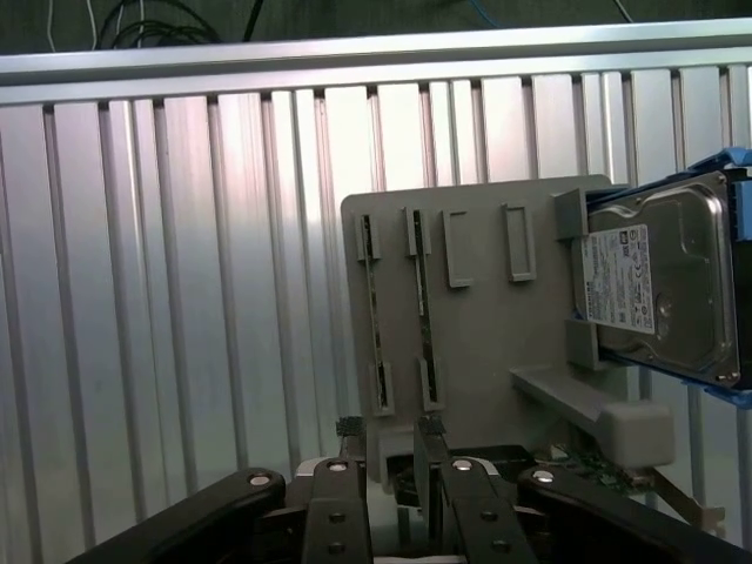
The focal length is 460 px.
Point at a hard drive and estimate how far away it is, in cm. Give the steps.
Position in the image: (664, 288)
Edge pixels: (660, 183), (662, 370)
Size in the image = sqrt((662 - 660)**2 + (370 - 183)**2) = 187 px
True size ~ 10.3 cm
Depth = focal length * true size / size in the image = 460 * 10.3 / 187 = 25.3 cm
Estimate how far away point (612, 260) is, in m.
0.29
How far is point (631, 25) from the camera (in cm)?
35.9
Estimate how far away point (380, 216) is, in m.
0.34
